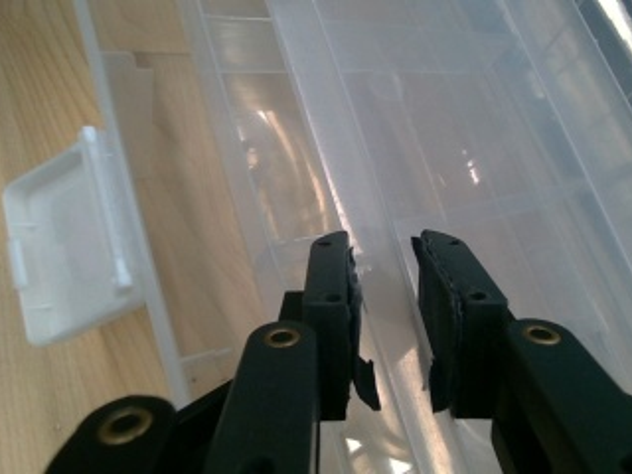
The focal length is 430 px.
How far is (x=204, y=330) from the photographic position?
0.241 meters

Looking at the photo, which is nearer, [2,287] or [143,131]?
[2,287]

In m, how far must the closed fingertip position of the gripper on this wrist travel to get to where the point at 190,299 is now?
0.162

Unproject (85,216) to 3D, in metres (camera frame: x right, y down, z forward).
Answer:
(-0.086, -0.008, 0.168)

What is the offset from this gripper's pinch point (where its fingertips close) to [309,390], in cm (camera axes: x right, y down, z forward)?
(-1.8, 1.3, -5.2)

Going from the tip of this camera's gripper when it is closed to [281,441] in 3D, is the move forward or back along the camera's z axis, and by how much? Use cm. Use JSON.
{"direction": "back", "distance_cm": 6.0}

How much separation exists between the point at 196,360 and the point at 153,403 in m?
0.183

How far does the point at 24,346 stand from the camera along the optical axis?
0.212 m

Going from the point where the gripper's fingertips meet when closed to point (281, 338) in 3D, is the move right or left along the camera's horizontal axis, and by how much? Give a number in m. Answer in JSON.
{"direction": "left", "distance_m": 0.023}

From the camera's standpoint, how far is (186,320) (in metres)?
0.240

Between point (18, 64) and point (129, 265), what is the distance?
195 millimetres

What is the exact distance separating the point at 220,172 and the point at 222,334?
103 mm

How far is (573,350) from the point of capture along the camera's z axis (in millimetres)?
64

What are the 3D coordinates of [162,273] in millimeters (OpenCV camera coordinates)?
(-85, 20, 246)

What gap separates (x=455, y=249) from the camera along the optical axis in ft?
0.321

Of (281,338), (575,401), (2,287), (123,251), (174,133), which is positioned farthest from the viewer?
(174,133)

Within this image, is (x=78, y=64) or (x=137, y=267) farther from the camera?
(x=78, y=64)

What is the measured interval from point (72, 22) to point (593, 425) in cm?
34.2

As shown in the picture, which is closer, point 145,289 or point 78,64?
point 145,289

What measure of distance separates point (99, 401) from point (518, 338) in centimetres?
21.0

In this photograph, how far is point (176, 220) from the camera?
0.260 meters

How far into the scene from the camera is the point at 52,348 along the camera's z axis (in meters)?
0.215

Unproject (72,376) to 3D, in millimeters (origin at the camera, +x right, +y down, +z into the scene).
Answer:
(-116, 67, 213)

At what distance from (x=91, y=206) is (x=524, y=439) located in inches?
6.28

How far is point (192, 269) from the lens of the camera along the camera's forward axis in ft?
0.826

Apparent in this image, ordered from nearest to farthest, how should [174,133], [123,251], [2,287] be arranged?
[123,251] < [2,287] < [174,133]

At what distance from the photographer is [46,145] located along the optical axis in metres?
0.251
